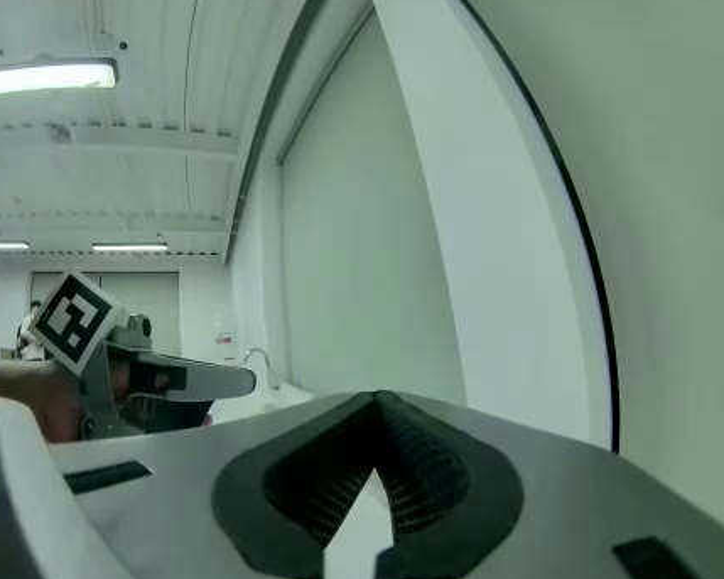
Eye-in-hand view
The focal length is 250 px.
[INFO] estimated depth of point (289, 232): 190.3 centimeters
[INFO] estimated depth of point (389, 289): 91.1 centimeters
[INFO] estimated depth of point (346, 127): 114.8 centimeters
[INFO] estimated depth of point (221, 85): 151.1 centimeters
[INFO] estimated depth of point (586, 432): 26.0 centimeters
